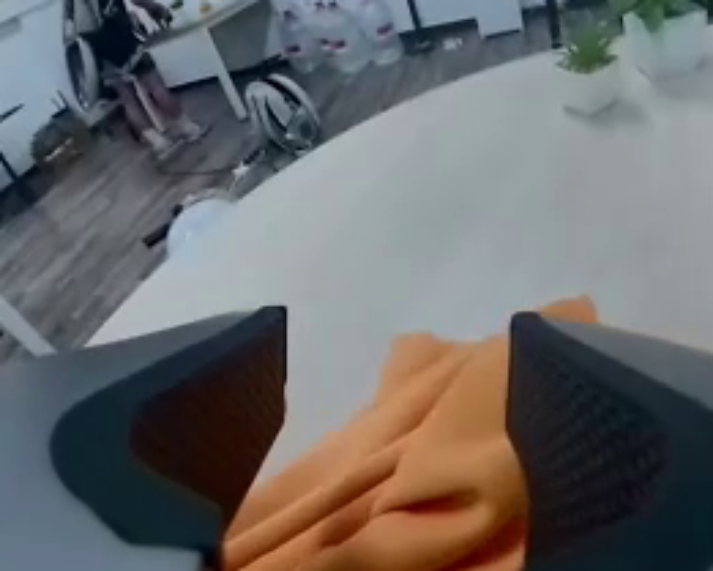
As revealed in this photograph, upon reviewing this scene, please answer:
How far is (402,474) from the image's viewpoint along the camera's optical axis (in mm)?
177

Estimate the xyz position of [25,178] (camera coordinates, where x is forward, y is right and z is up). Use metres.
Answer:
(3.378, -3.139, 0.723)

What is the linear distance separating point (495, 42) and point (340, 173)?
2395mm

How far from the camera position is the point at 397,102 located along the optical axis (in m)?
2.06

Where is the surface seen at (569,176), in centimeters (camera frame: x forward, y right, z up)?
(28.8, 16.4, 7.5)

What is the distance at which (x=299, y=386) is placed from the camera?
0.26 m

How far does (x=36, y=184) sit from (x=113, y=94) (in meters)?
1.47

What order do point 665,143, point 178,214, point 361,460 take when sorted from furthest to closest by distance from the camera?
point 178,214 > point 665,143 > point 361,460

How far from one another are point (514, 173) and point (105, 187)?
3044mm

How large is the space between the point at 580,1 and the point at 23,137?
4.93 metres

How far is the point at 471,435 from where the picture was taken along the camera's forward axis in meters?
0.17

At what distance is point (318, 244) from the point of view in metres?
0.35

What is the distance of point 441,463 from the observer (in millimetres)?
172

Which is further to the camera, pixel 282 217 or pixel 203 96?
pixel 203 96

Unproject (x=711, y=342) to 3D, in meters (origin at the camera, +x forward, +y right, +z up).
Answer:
(0.179, 0.174, -0.044)

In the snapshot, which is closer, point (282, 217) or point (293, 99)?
point (282, 217)

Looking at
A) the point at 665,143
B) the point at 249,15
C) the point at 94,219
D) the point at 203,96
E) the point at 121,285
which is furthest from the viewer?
the point at 203,96

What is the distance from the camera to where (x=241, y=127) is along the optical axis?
255.8 cm

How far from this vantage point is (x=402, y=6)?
2.35 meters

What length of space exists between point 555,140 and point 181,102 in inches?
155.79

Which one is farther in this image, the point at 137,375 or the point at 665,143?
the point at 665,143

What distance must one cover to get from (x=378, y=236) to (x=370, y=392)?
0.13m

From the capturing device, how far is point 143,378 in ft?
0.23
